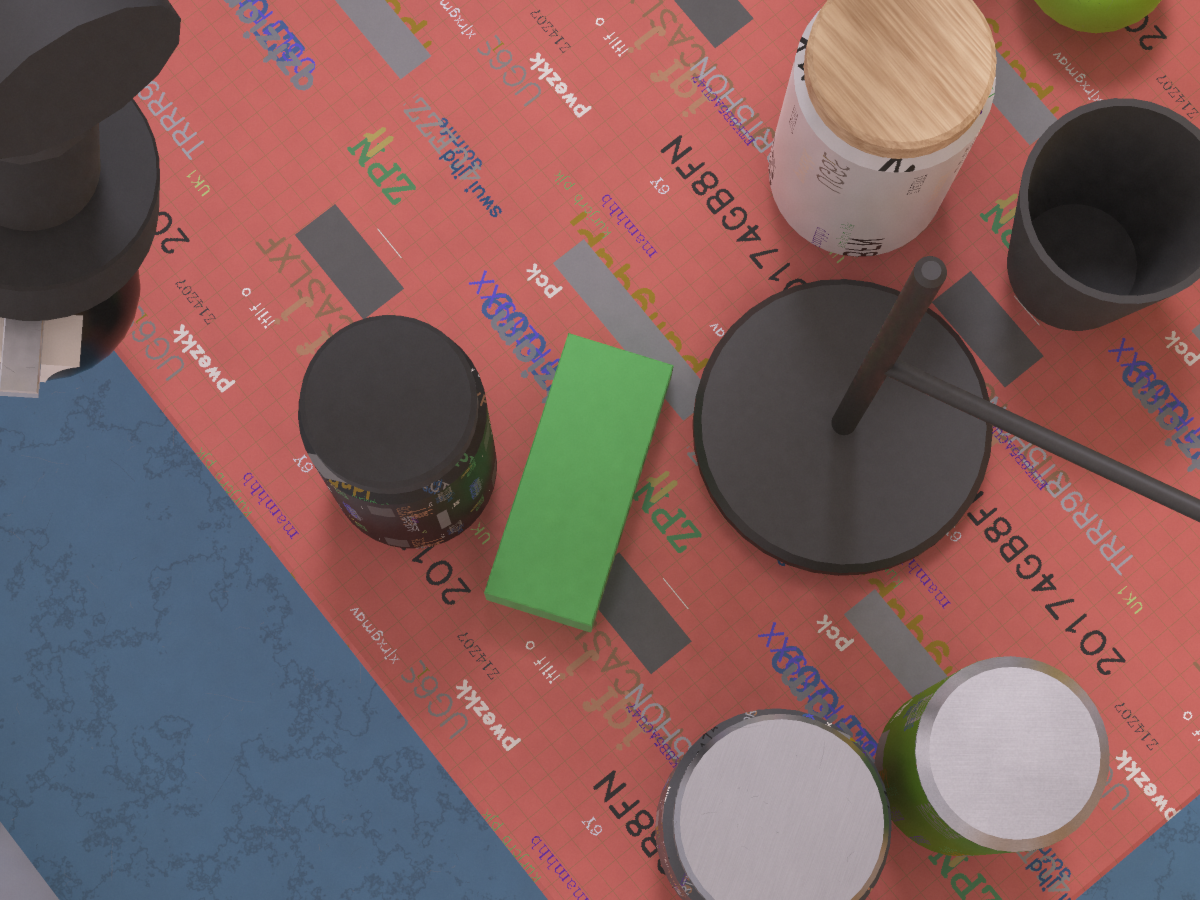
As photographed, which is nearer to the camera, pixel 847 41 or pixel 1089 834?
pixel 847 41

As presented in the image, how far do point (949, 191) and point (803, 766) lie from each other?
27.0 cm

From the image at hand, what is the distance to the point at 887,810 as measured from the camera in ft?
2.68

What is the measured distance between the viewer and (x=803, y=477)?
3.049 ft

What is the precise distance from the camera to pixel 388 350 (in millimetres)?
814

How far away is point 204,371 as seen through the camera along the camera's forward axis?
949mm

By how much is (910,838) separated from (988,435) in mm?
160

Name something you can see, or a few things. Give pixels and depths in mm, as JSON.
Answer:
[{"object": "cup", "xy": [1107, 214], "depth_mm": 960}, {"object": "block", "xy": [579, 482], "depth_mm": 918}]

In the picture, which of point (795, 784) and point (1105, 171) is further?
point (1105, 171)

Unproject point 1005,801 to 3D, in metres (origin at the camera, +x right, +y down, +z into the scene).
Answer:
(0.136, 0.118, 0.800)

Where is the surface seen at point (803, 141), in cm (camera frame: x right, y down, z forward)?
(7.4, -11.2, 86.4)

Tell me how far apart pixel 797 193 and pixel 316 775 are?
3.350ft

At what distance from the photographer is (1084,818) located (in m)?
0.80

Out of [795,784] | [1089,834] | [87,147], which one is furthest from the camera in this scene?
[1089,834]

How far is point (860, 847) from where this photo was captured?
0.81 m

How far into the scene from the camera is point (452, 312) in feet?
3.13

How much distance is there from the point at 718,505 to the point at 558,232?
13.0cm

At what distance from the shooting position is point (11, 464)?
6.137ft
